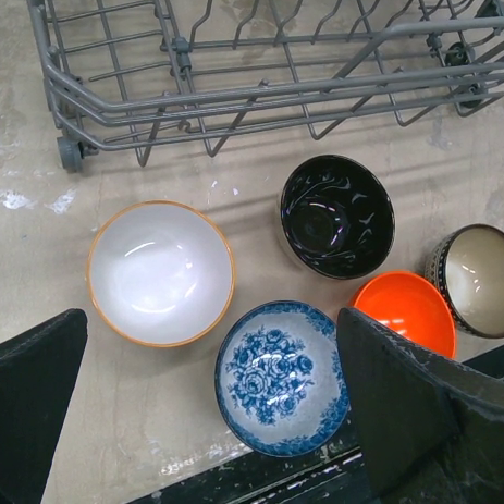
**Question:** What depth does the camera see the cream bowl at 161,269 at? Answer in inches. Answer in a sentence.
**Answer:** In this image, the depth of the cream bowl at 161,269 is roughly 14.0 inches.

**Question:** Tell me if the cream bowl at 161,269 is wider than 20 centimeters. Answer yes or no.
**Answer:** no

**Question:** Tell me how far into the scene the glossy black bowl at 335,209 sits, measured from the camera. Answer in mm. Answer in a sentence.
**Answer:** Relative to the camera, the glossy black bowl at 335,209 sits at a depth of 416 millimeters.

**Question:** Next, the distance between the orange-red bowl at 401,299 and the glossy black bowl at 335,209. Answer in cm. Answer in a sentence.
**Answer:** The orange-red bowl at 401,299 and the glossy black bowl at 335,209 sit about 10.6 centimeters from each other.

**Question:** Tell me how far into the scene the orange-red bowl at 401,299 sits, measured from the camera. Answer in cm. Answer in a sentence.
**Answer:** The depth of the orange-red bowl at 401,299 is 40.2 centimeters.

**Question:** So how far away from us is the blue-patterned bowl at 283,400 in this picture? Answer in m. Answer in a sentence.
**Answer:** The estimated depth of the blue-patterned bowl at 283,400 from the camera is 0.372 meters.

